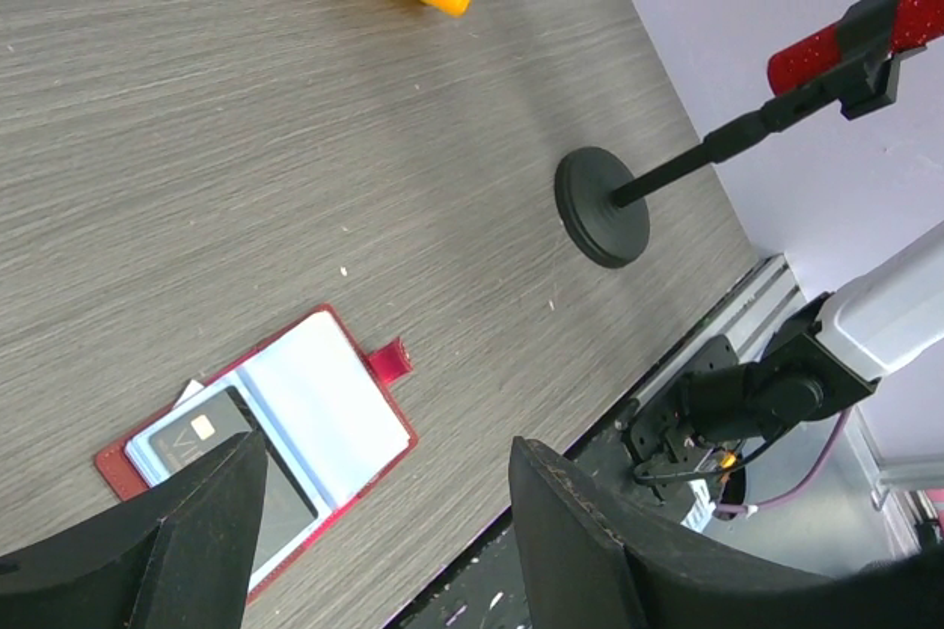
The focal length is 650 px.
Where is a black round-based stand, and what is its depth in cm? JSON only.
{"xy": [606, 230], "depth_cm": 55.0}
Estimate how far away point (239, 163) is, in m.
0.385
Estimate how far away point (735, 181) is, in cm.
75.4
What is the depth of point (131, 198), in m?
0.343
